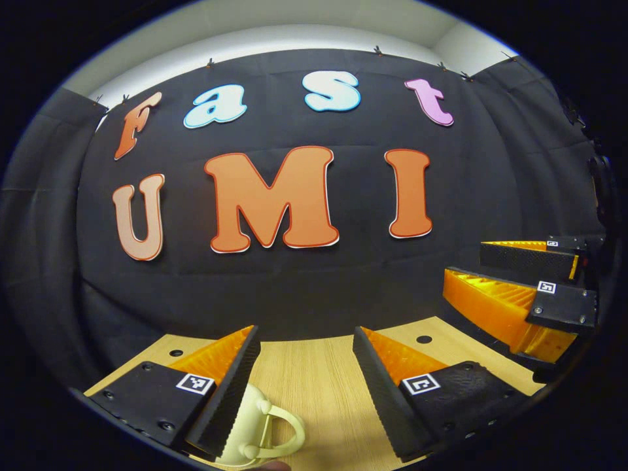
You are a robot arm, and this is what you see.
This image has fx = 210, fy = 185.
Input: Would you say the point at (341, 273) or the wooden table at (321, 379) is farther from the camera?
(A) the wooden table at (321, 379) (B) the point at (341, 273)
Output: (B)
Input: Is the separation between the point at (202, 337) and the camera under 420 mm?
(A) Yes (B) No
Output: (B)
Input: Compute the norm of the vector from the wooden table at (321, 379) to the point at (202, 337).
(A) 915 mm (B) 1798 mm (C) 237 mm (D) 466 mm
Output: (D)
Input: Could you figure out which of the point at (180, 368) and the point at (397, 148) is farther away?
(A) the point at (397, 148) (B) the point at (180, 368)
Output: (A)
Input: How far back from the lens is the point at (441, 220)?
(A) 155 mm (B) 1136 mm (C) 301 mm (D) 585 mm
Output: (D)
